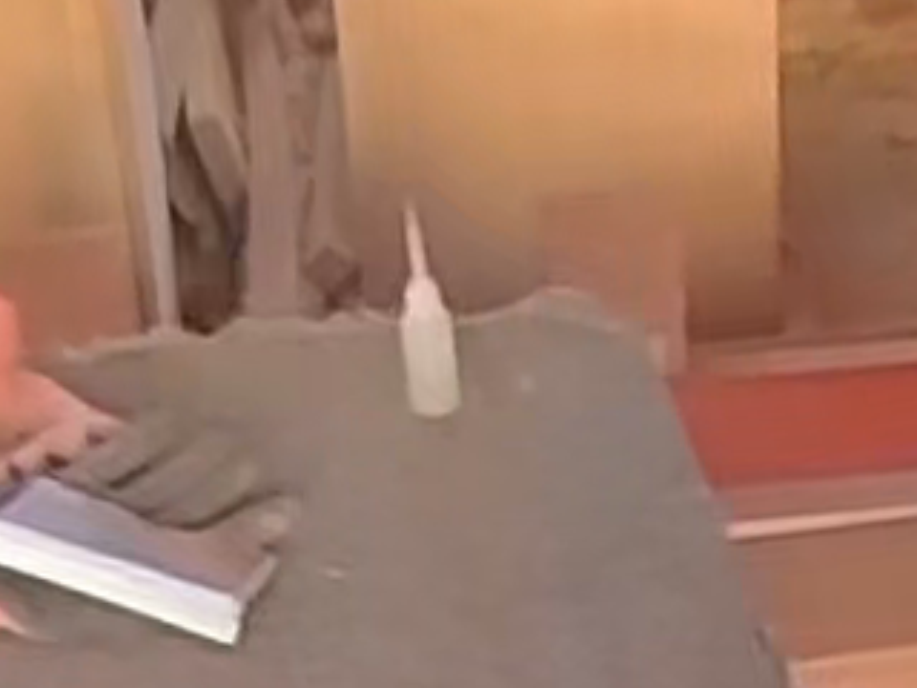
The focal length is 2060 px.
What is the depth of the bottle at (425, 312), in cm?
104.8
